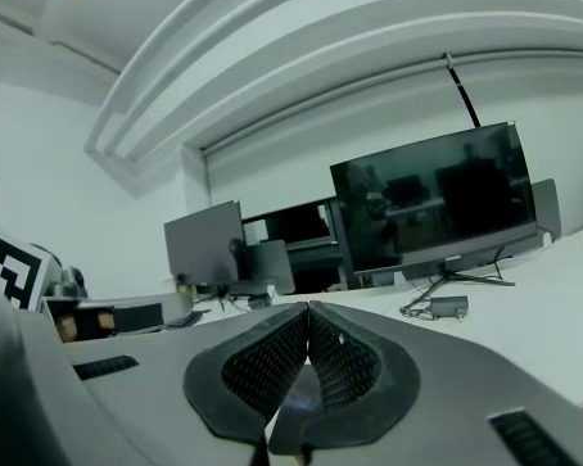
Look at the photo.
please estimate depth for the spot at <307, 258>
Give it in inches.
45.9 inches

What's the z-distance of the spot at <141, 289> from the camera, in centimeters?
158.6 centimeters

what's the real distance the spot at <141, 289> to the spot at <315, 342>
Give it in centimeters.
211.1 centimeters

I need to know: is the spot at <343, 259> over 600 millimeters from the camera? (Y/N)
Y

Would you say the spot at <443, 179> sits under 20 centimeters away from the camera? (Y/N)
N

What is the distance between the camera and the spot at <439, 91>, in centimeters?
67.7 centimeters

